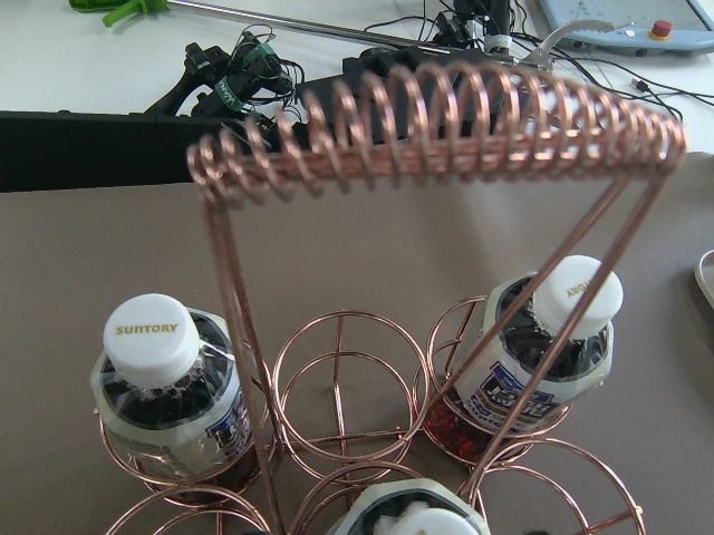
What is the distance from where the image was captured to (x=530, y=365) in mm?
226

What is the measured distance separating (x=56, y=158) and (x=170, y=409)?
427 mm

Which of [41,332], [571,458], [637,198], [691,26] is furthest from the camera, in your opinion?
[691,26]

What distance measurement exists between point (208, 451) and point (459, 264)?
0.305 metres

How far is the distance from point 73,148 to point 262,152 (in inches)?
19.89

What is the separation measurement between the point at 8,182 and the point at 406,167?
58.7 cm

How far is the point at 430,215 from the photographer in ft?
1.655

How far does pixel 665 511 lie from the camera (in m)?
0.364

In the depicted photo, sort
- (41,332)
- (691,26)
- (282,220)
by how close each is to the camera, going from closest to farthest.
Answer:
1. (41,332)
2. (282,220)
3. (691,26)

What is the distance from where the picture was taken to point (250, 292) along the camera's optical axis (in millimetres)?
442

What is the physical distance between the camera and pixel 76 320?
0.415m

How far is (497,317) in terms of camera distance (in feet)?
0.787

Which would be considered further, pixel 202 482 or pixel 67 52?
pixel 67 52

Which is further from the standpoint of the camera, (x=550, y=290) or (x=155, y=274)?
(x=155, y=274)

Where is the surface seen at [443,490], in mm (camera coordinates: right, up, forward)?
(32, -82, 193)

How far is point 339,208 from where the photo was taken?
0.502 meters

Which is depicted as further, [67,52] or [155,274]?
[67,52]

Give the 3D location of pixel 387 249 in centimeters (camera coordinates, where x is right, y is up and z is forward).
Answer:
(2.8, 2.0, 47.8)

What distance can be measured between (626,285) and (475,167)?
1.453 ft

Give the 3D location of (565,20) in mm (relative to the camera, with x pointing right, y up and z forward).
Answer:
(357, 430, 890)

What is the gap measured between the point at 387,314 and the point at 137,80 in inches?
22.46

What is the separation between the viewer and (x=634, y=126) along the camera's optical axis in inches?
3.68

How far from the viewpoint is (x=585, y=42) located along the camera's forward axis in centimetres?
86.7
